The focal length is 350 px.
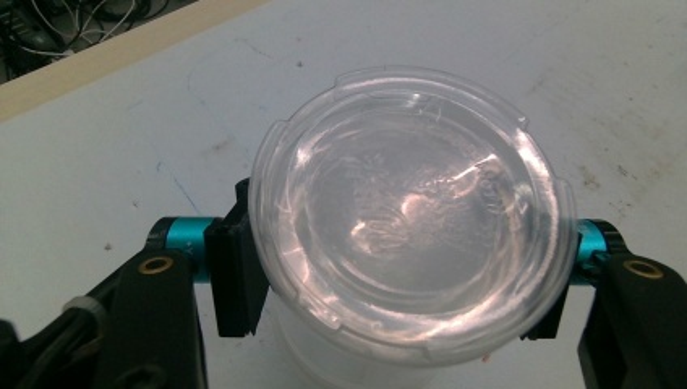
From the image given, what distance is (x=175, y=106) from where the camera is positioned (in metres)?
0.291

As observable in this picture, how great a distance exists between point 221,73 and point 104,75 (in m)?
0.101

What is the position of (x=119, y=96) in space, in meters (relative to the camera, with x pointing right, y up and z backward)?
(-0.188, 0.082, -0.294)

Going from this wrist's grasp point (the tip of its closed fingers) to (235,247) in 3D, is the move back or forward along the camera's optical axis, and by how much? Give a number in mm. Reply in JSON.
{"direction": "back", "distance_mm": 33}

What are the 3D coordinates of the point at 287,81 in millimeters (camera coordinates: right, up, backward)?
(-48, 97, -306)

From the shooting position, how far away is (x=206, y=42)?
326 mm

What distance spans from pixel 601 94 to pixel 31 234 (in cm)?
46.6

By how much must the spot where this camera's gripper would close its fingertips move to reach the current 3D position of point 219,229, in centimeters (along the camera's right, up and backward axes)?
(-3.9, -0.2, 3.2)

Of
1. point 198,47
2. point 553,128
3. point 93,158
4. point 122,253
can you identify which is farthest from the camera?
point 198,47

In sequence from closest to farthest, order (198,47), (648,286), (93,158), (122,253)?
(648,286)
(122,253)
(93,158)
(198,47)

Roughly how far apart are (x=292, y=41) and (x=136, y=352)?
1.069 ft

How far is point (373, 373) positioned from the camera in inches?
8.00

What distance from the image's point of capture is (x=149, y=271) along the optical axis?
68 millimetres

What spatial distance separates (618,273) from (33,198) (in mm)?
330

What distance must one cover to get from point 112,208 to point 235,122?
109 millimetres

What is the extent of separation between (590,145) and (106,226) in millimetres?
375

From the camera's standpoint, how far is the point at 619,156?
281 mm

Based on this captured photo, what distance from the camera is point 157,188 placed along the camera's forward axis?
0.839ft

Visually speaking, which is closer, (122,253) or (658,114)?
(122,253)

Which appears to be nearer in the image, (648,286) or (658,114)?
(648,286)

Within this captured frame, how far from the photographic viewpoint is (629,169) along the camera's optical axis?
0.276m

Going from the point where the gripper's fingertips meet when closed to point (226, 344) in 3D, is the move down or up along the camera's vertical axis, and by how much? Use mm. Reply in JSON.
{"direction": "down", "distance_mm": 86}

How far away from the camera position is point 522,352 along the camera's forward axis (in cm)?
21.2

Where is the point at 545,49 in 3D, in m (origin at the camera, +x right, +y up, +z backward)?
(0.196, 0.139, -0.336)

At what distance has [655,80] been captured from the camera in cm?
32.2

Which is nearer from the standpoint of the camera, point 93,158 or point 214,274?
point 214,274

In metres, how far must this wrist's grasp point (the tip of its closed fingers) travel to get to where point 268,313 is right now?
0.138
